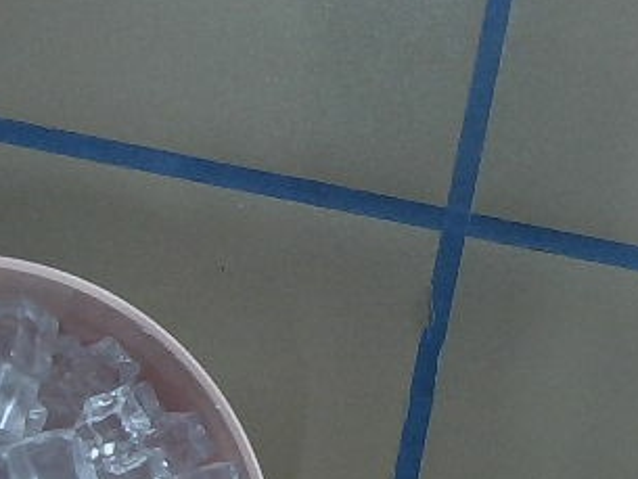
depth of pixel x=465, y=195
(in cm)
40.1
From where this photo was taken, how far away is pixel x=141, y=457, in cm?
33.0
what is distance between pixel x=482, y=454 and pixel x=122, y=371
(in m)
0.147
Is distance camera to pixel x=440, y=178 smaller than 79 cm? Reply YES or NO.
YES
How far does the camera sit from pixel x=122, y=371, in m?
0.345
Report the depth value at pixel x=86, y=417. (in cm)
33.1
